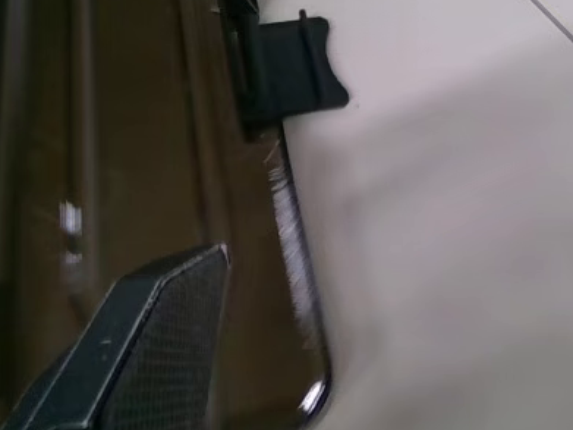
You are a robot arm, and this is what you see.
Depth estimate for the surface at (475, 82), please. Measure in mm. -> Approx. 172mm
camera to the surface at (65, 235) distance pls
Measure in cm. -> Approx. 15.5cm
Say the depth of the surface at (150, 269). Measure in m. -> Approx. 0.086m
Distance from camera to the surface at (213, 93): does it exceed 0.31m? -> No
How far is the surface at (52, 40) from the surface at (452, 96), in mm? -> Approx. 125mm
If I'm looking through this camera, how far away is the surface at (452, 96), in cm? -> Approx. 17.1cm
